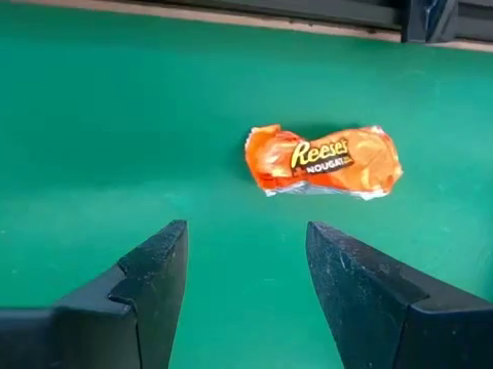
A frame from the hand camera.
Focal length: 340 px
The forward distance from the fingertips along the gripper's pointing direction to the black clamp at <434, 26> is 6.3 cm.
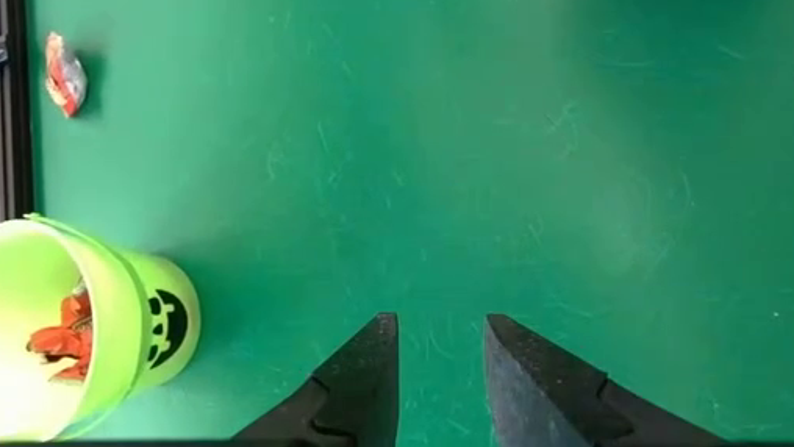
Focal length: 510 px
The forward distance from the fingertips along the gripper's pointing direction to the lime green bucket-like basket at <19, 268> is 24.8 cm.
